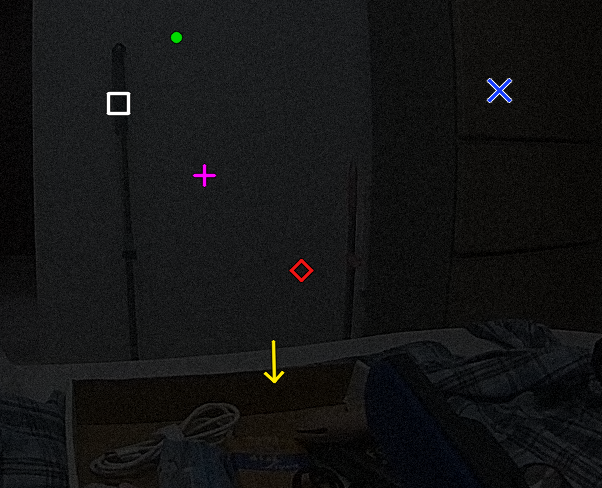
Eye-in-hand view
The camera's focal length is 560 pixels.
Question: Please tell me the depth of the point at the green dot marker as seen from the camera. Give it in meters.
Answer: around 1.41 metres

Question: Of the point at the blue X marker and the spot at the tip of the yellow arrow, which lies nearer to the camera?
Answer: the spot at the tip of the yellow arrow

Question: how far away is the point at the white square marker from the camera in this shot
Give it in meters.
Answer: around 1.38 metres

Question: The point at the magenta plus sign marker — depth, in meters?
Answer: around 1.49 metres

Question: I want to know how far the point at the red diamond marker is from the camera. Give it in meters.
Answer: around 1.63 metres

